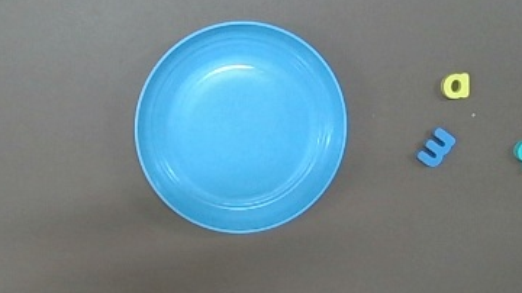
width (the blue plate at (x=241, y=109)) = 19.6 cm
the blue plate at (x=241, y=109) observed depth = 53.6 cm
